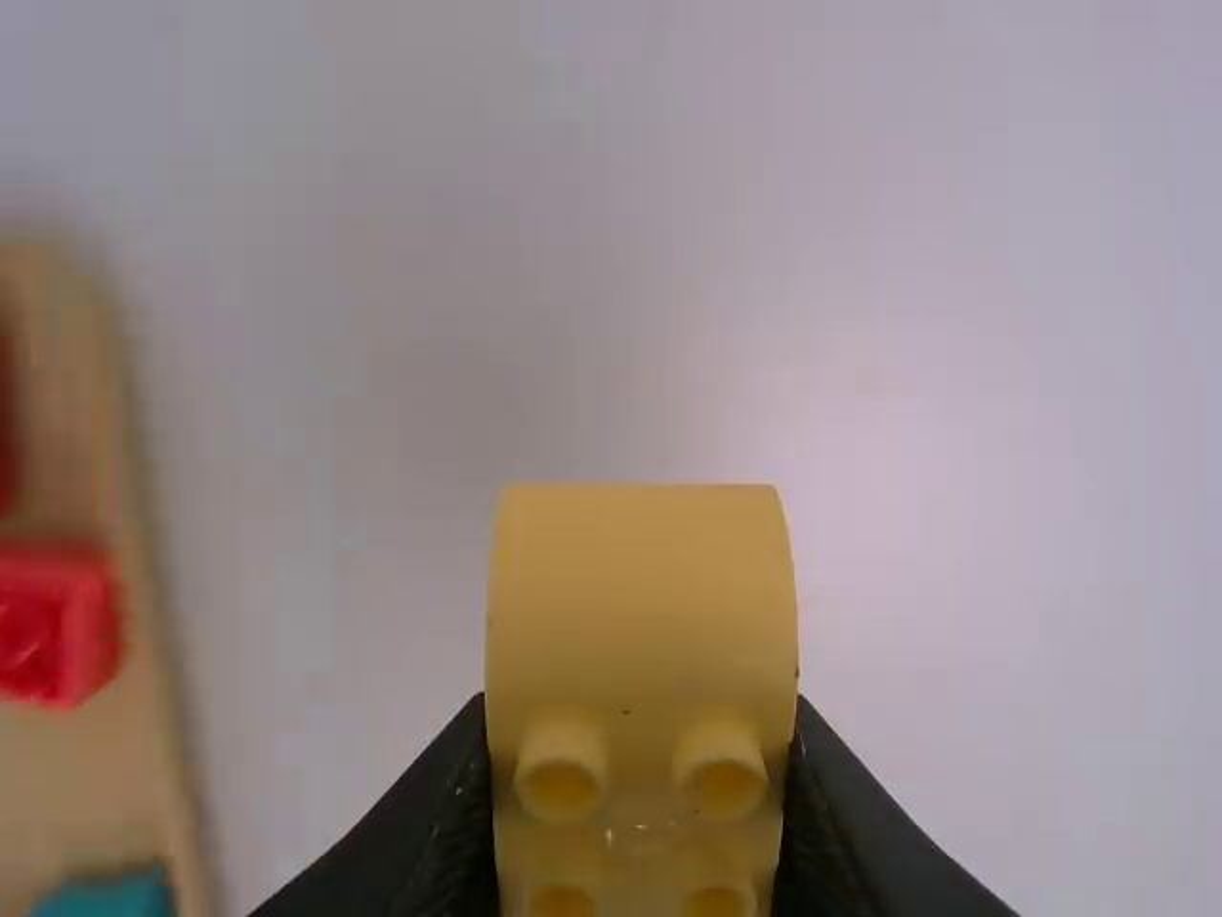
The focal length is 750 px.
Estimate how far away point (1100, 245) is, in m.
0.177
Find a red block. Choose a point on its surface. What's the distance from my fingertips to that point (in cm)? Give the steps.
Where the fingertips would meet: at (631, 736), depth ≈ 9.5 cm
Red block: at (77, 619), depth ≈ 16.9 cm
Forward = object depth - fingertip depth = 16.9 - 9.5 = 7.4 cm
Right of the fingertips ≈ -12.7 cm
Down from the fingertips ≈ 0.1 cm
Straight-line distance = √(forward² + right² + down²) = √(7.4² + (-12.7)² + 0.1²) = 14.7 cm
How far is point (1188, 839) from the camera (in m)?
0.209
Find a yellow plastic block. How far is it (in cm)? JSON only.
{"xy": [638, 591], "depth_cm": 7.3}
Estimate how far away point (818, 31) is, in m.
0.168
